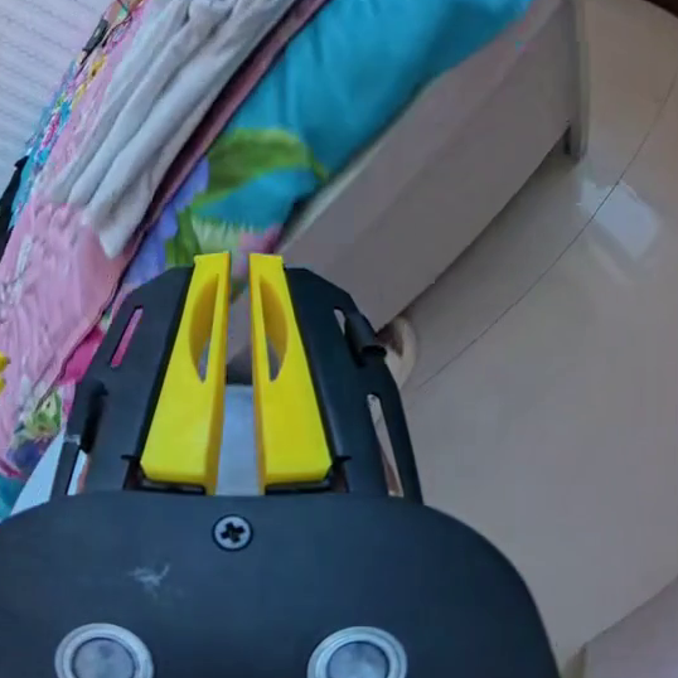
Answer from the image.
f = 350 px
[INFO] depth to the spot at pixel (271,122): 192 mm
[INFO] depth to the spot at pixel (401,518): 57 mm
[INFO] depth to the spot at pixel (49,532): 40 mm
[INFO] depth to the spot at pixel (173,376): 73 mm
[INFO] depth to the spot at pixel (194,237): 220 mm
